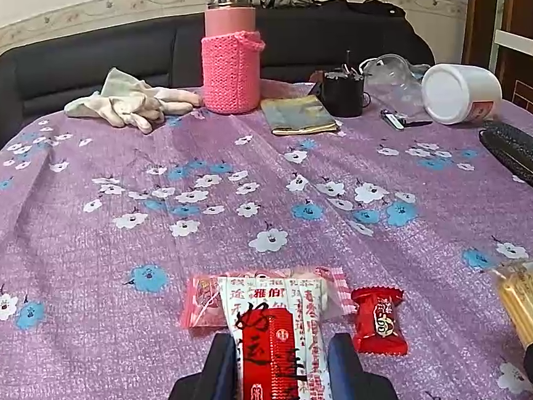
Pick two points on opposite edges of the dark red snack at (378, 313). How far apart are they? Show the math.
True span ≈ 3.7 cm
Edges: (377, 286), (380, 353)
Span in pixels = √((380 - 377)² + (353 - 286)²) = 67 px
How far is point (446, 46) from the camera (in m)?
1.590
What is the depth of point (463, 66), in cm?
44.2
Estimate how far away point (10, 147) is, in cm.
41.4
